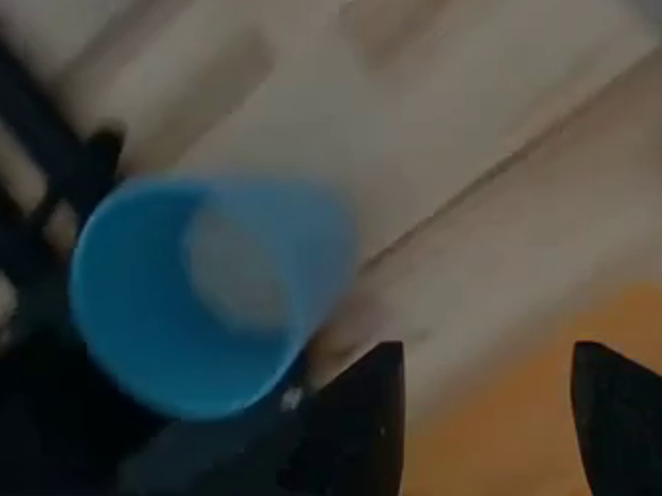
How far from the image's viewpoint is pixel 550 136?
262 millimetres

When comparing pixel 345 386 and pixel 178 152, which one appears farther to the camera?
pixel 178 152

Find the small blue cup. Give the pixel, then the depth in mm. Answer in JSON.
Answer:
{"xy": [203, 292], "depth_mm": 322}

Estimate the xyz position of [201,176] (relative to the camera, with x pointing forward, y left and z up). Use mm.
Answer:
(326, 61, 35)

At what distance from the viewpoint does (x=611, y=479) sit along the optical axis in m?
0.081

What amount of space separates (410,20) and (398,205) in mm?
81

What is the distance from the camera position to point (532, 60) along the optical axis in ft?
0.845

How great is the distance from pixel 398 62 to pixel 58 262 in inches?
8.00

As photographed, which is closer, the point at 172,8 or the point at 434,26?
the point at 434,26

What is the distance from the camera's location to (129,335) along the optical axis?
274 mm

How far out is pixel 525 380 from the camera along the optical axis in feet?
0.936

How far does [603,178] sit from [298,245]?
132mm

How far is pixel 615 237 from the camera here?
26.2 centimetres

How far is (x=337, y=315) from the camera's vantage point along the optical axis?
1.045ft

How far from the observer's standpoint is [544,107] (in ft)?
0.854

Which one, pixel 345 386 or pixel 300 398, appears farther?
pixel 300 398

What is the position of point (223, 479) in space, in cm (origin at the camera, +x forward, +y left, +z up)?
(6.3, 1.0, -2.2)

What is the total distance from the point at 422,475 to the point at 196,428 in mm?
112
